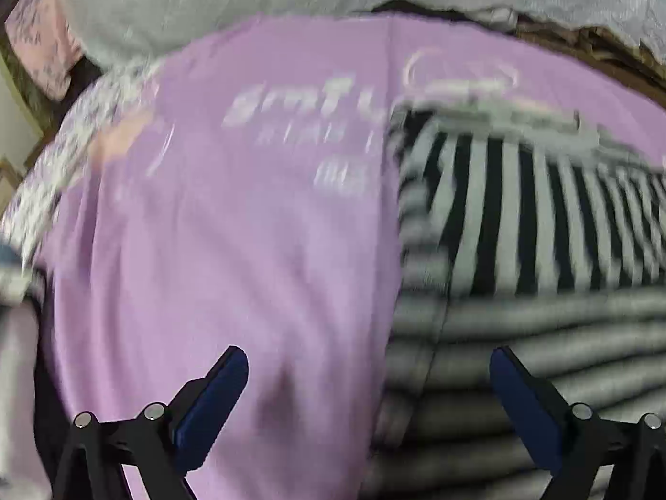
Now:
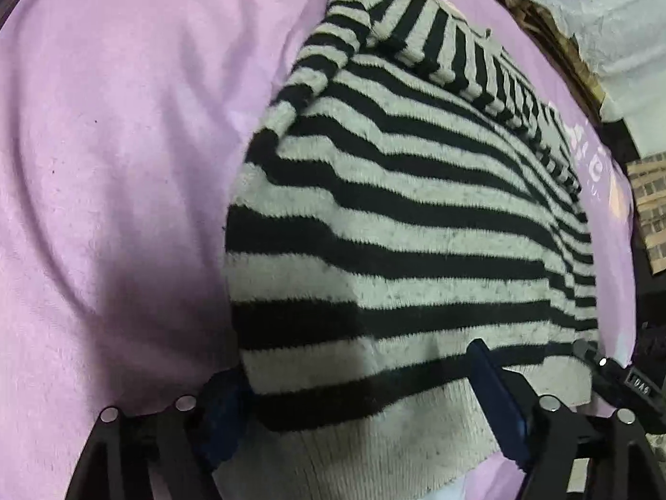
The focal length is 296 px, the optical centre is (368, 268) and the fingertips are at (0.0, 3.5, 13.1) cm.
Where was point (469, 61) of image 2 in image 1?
[572, 221]
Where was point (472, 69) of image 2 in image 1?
[577, 235]
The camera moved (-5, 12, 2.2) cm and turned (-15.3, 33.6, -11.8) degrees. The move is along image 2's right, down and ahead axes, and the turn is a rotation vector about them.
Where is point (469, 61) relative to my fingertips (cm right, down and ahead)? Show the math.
In image 1: (572, 221)
Lens distortion: too large to triangulate
Estimated depth: about 20.6 cm
Right of the camera: about 9.0 cm
Down from the camera: about -18.6 cm
Offset = (right, down, depth) - fingertips = (9.0, -18.6, 20.6) - (0.0, 3.5, 13.1) = (9.0, -22.1, 7.5) cm
Between the fingers? no
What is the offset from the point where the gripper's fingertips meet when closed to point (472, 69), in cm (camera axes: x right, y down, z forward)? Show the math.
In image 1: (577, 235)
Lens distortion: too large to triangulate
Estimated depth: about 20.4 cm
Right of the camera: about 9.1 cm
Down from the camera: about -17.4 cm
Offset = (right, down, depth) - fingertips = (9.1, -17.4, 20.4) - (0.0, 3.5, 13.1) = (9.1, -20.9, 7.3) cm
Between the fingers? no
